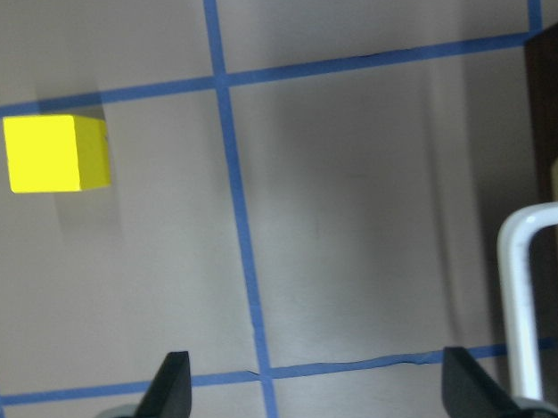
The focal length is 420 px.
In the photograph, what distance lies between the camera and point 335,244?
344 mm

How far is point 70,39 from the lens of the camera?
32.7 cm

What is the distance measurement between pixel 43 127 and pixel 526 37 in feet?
1.166

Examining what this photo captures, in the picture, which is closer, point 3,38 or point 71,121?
point 71,121

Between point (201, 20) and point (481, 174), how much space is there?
250 mm

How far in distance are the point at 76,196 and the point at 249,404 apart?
23.4 cm

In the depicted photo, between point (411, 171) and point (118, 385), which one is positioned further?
point (118, 385)

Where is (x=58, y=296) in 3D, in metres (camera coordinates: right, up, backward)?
(-0.192, -0.076, -0.365)

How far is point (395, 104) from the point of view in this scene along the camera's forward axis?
32.3 centimetres

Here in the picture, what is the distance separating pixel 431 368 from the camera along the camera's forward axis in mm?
356

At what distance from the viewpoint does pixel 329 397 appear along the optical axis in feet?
1.203

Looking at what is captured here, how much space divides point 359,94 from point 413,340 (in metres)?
0.210

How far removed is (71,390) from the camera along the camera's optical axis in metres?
0.381

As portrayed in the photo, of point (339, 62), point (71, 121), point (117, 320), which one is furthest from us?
point (117, 320)

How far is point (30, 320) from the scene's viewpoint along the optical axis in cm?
37.1

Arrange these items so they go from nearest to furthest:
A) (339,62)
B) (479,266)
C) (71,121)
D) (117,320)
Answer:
(71,121)
(339,62)
(479,266)
(117,320)

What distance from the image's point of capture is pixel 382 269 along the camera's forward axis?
13.61 inches

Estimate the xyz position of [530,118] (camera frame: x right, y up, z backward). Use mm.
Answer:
(196, 71, -320)

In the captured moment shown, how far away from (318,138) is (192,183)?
0.357ft

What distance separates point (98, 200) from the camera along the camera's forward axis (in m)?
0.349

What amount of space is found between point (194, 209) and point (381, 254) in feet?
0.519

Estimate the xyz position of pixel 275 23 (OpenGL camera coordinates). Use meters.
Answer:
(-0.002, 0.141, -0.317)

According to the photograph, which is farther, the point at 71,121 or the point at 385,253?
the point at 385,253
